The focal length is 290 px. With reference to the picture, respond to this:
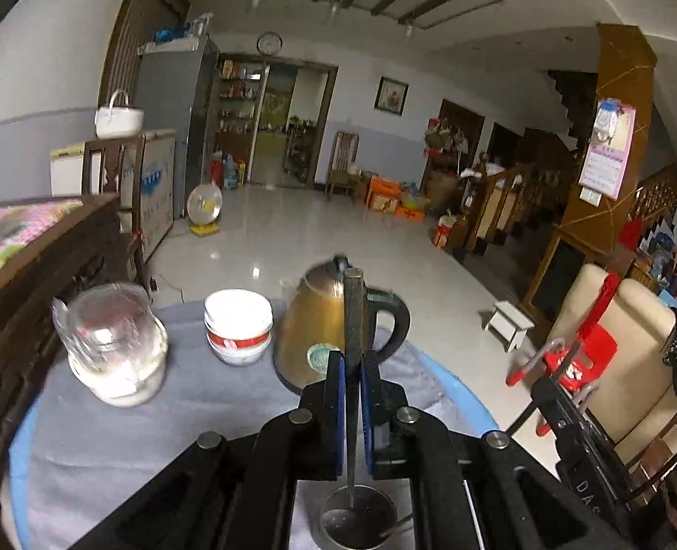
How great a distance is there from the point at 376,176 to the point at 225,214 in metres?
2.54

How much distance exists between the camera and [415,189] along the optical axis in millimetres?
4697

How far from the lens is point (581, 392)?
96.1cm

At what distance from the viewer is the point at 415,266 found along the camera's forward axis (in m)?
2.65

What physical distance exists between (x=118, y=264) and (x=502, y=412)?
1762mm

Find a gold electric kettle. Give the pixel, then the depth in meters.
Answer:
(322, 329), 0.418 meters

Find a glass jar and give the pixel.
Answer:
(115,348)

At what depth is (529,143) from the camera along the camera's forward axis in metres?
4.32

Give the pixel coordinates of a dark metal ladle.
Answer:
(354,319)

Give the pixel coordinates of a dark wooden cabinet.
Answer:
[39, 262]

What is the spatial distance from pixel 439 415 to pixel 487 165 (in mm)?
3021

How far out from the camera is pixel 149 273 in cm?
167.0

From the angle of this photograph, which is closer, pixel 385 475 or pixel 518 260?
pixel 385 475

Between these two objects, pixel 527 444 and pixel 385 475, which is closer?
pixel 385 475

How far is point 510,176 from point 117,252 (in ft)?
11.23

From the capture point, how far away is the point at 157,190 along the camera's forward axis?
5.889ft

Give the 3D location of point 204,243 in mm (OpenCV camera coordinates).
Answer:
(-1099, -260, 2204)

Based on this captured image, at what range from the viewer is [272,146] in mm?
4443

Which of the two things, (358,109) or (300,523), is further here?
(358,109)

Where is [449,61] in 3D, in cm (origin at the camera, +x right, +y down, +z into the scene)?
(182.8, -362.4, 368.4)

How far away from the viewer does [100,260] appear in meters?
0.59
